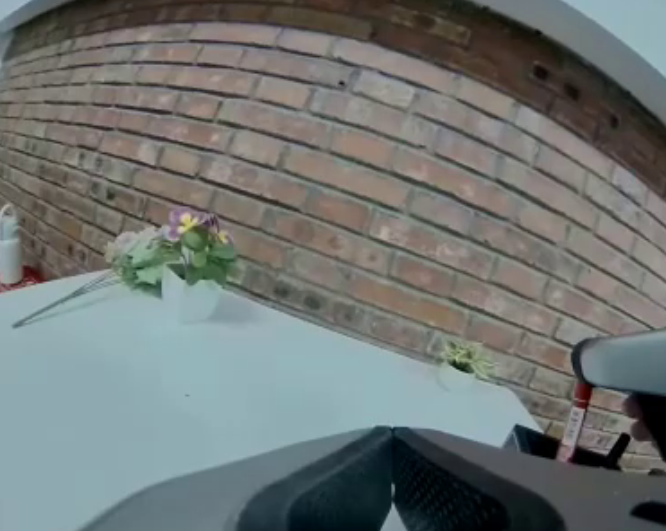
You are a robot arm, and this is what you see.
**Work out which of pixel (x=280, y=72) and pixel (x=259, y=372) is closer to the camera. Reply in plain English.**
In the depth comparison of pixel (x=280, y=72) and pixel (x=259, y=372), the closer one is pixel (x=259, y=372).

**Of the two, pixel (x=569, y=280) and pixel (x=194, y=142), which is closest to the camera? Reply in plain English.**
Checking pixel (x=569, y=280) against pixel (x=194, y=142), the one with less depth is pixel (x=569, y=280).

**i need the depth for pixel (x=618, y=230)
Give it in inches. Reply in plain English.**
The distance between the lens and pixel (x=618, y=230) is 14.5 inches.

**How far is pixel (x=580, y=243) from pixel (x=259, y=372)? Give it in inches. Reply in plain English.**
The real-world distance between pixel (x=580, y=243) and pixel (x=259, y=372) is approximately 23.7 inches.

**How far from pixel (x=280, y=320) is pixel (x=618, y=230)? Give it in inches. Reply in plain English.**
Between pixel (x=618, y=230) and pixel (x=280, y=320), the distance is 27.7 inches.

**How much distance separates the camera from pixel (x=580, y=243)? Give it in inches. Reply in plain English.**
From the lens, pixel (x=580, y=243) is about 15.4 inches away.

